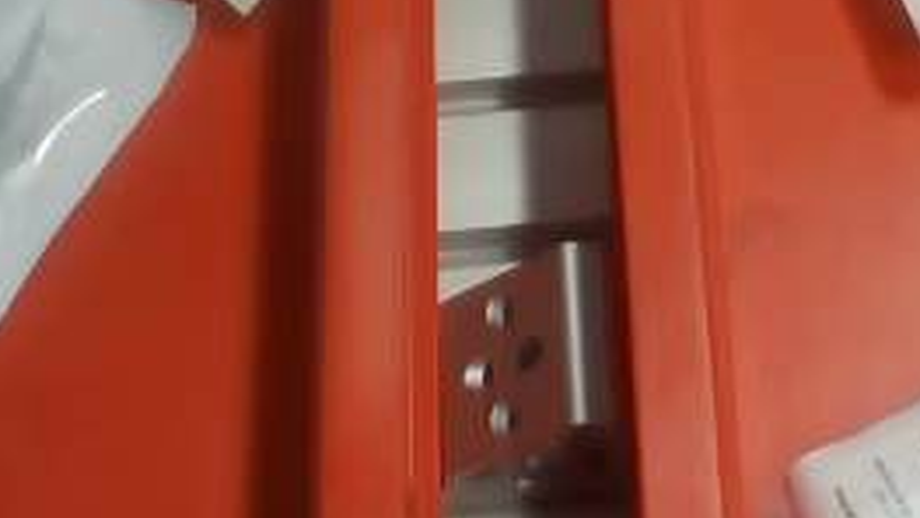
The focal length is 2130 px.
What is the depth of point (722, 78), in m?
0.518
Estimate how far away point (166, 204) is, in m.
0.499
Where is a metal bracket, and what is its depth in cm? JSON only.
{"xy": [526, 337], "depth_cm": 45.3}
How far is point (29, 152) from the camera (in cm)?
49.1
